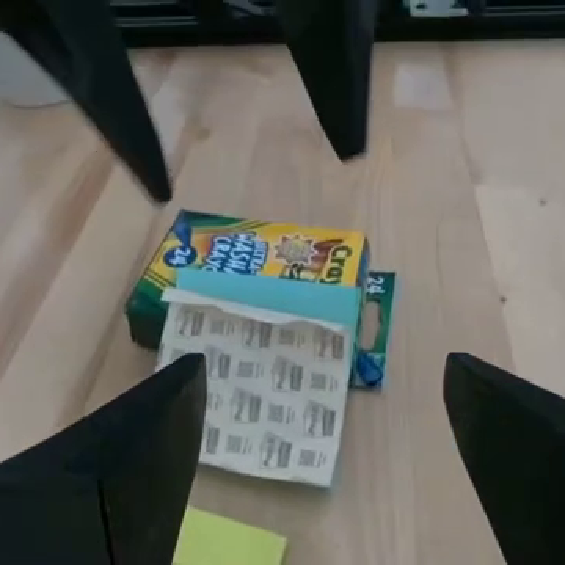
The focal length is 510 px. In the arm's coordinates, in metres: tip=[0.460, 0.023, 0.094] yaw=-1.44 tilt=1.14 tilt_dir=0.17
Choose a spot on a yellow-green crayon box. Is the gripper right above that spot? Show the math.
Yellow-green crayon box: at (222, 244)
Where the gripper would land: (329, 534)
Offset right in the image ≈ -0.043 m
Offset up in the image ≈ 0.122 m
Image right, in the arm's axes = (cos(yaw), sin(yaw)) = (cos(-1.44), sin(-1.44)) = (0.130, -0.991)
Image up, in the arm's axes = (-sin(yaw), cos(yaw)) = (0.991, 0.130)
Move = offset right × image right + offset up × image up = -0.043 × (0.130, -0.991) + 0.122 × (0.991, 0.130) = (0.115, 0.058) m
New position = tip + move = (0.460, 0.023) + (0.115, 0.058) = (0.575, 0.081) m
Length of the move = √(0.115² + 0.058²) = 0.129 m
Lined up (within 0.02 m)? 0.129 ≥ 0.02, so no
